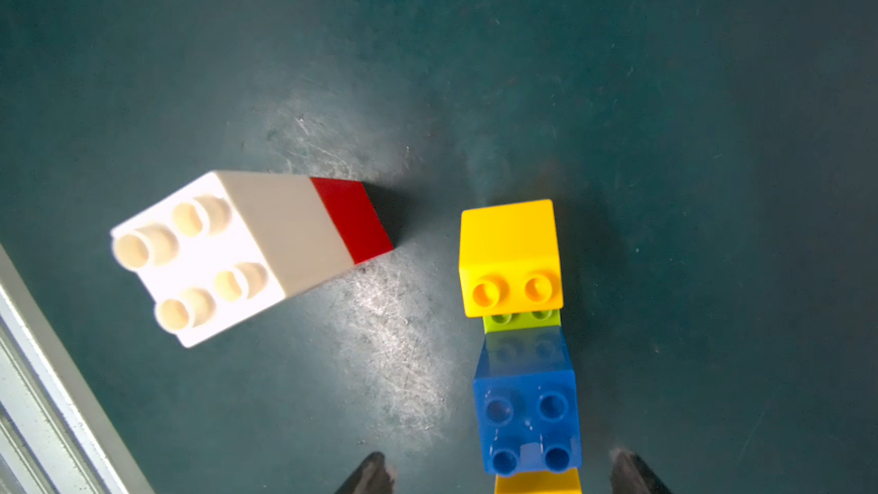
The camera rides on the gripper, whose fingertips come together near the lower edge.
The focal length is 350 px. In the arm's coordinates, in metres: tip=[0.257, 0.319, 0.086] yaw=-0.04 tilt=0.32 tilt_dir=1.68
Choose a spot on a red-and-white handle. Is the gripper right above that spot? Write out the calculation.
Red-and-white handle: at (258, 240)
Where the gripper would land: (505, 457)
Error right in the picture ≈ -0.059 m
Error up in the picture ≈ 0.061 m
Picture right, in the arm's axes = (cos(yaw), sin(yaw)) = (cos(-0.04), sin(-0.04)) = (0.999, -0.040)
Picture up, in the arm's axes = (-sin(yaw), cos(yaw)) = (0.040, 0.999)
Move = error right × picture right + error up × picture up = -0.059 × (0.999, -0.040) + 0.061 × (0.040, 0.999) = (-0.057, 0.063) m
New position = tip + move = (0.257, 0.319) + (-0.057, 0.063) = (0.200, 0.382) m
Length of the move = √((-0.057)² + 0.063²) = 0.085 m
Lined up (within 0.02 m)? 0.085 ≥ 0.02, so no
